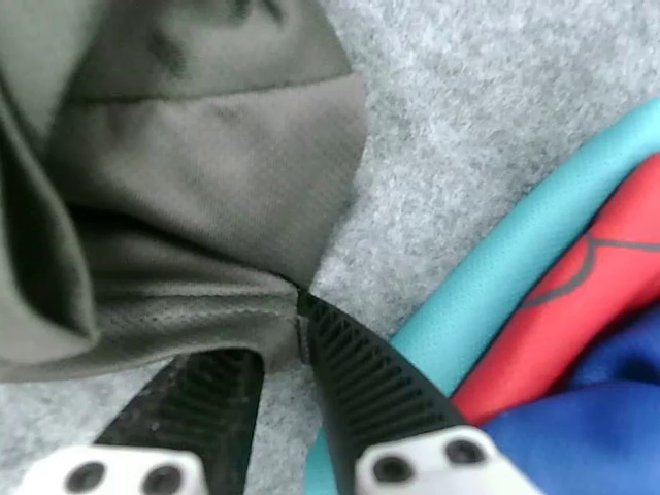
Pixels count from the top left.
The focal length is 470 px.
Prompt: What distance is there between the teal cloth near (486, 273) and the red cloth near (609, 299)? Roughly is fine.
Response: 0.03 m

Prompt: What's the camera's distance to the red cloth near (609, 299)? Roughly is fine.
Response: 0.10 m

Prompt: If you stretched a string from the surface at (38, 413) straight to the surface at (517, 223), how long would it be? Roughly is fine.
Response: 0.13 m

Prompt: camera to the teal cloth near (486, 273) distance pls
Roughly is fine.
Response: 0.12 m

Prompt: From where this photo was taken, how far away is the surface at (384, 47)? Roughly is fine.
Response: 0.11 m

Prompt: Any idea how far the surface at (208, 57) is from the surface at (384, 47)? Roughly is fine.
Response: 0.04 m

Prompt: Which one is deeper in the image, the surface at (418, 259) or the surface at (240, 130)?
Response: The surface at (418, 259)

